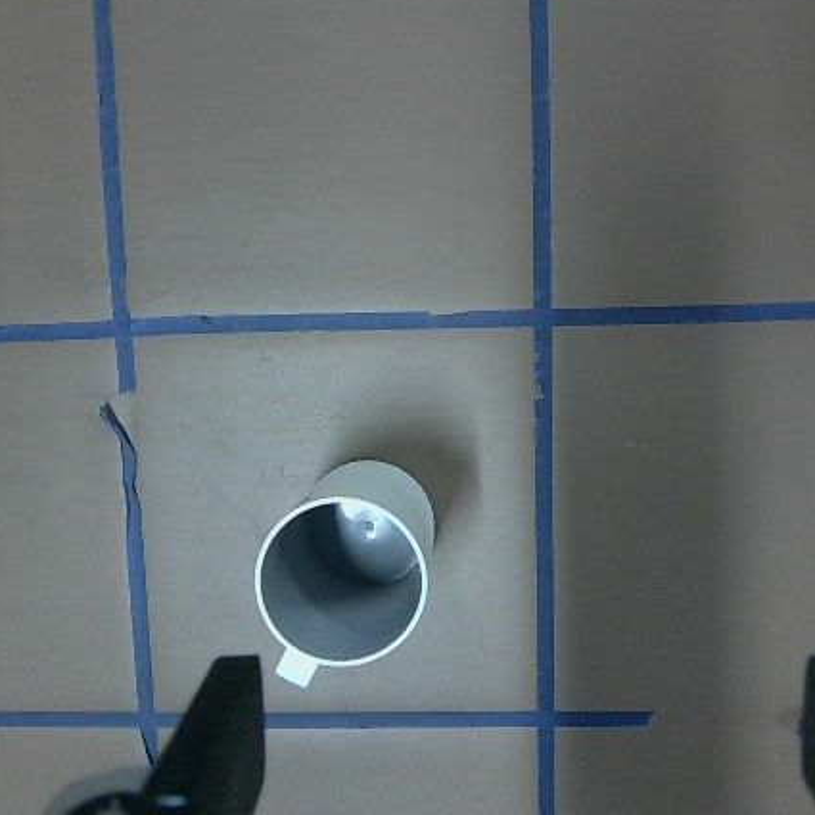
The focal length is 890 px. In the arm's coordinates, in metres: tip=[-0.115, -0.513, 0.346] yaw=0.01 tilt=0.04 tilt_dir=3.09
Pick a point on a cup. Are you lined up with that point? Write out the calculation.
Cup: pixel (342, 583)
Where the gripper would land: (505, 395)
Gap right in the image ~ -0.094 m
Gap up in the image ~ -0.107 m
Image right, in the arm's axes = (cos(yaw), sin(yaw)) = (cos(0.01), sin(0.01)) = (1.000, 0.010)
Image up, in the arm's axes = (-sin(yaw), cos(yaw)) = (-0.010, 1.000)
Move = gap right * image right + gap up * image up = -0.094 * (1.000, 0.010) + (-0.107) * (-0.010, 1.000) = (-0.093, -0.108) m
Target = tip + move = (-0.115, -0.513) + (-0.093, -0.108) = (-0.208, -0.621) m
Length of the move = sqrt((-0.093)**2 + (-0.108)**2) = 0.143 m
Lined up (within 0.02 m)? 0.143 >= 0.02, so no
